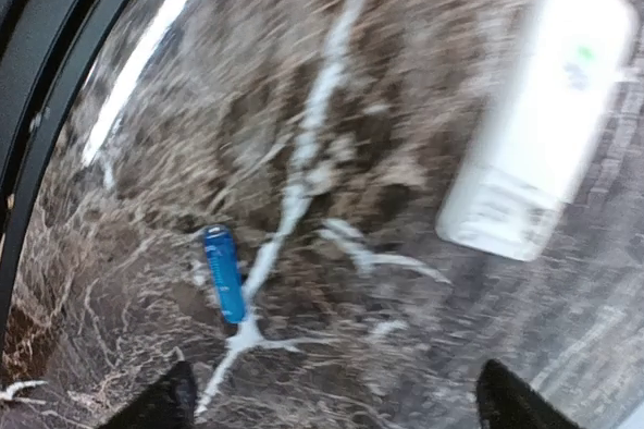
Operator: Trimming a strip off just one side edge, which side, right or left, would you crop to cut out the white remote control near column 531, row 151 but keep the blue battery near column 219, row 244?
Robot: right
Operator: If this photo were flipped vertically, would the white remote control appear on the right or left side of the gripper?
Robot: right
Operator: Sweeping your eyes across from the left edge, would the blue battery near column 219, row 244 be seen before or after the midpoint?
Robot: before
